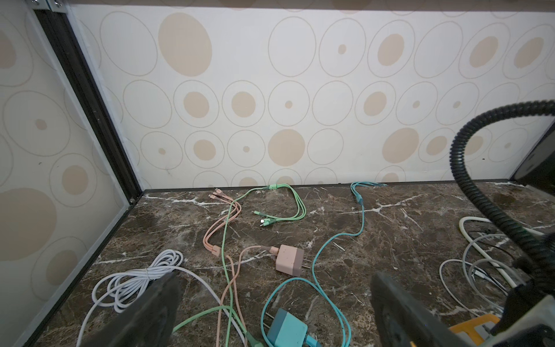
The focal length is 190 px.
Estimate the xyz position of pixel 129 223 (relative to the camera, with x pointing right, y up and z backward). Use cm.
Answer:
(-32.9, -10.6, -43.8)

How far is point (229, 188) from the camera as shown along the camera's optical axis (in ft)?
1.828

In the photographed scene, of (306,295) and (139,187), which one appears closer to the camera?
(306,295)

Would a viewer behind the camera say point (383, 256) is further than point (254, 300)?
Yes

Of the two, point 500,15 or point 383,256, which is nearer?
point 383,256

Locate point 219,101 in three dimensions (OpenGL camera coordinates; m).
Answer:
(-0.133, 0.161, -0.466)

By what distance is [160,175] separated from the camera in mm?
552

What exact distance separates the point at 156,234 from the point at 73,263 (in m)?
0.165

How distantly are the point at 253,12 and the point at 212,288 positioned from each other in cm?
48.7

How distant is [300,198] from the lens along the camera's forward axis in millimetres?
519

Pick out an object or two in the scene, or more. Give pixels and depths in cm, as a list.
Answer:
- pink charger (289, 259): 34.6 cm

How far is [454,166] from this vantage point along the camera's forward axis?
165 millimetres

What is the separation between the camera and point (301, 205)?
19.50 inches

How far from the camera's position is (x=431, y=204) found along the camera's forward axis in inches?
20.10

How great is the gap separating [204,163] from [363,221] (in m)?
0.435

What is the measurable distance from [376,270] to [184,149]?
0.513 meters

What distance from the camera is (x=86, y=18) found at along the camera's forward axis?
0.367 m

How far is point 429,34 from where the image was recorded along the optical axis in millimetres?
425
